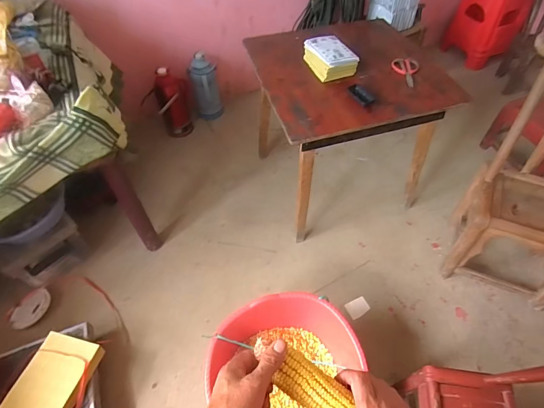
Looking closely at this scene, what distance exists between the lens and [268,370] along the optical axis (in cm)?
39.3

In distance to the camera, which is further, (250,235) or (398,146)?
(398,146)

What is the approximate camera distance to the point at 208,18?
190.7 centimetres

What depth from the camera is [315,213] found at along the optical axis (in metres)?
1.739

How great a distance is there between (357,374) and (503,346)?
1.250 m

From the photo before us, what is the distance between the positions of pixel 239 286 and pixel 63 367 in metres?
0.647

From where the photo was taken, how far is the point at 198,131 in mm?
2120

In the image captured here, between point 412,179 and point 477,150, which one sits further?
point 477,150

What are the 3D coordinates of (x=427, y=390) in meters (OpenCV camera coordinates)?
(0.449, 0.537, 0.979)

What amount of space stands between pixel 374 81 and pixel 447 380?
1.002 metres

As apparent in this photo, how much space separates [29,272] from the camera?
1.447 meters

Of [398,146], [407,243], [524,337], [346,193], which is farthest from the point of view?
[398,146]

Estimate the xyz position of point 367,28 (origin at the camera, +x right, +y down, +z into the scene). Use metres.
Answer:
(0.420, -0.768, 1.507)

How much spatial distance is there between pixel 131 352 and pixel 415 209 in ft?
4.485

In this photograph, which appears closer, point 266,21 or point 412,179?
point 412,179

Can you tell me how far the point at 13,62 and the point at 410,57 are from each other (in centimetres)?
135.9

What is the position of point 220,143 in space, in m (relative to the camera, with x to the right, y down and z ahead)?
(-0.293, -0.346, 2.044)

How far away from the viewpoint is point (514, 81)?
2036 millimetres

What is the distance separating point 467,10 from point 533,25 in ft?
1.450

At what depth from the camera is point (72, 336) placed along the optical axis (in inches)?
49.57

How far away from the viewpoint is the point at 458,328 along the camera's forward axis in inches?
53.21

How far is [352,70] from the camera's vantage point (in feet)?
4.241

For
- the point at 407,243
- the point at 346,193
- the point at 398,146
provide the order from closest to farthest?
the point at 407,243, the point at 346,193, the point at 398,146
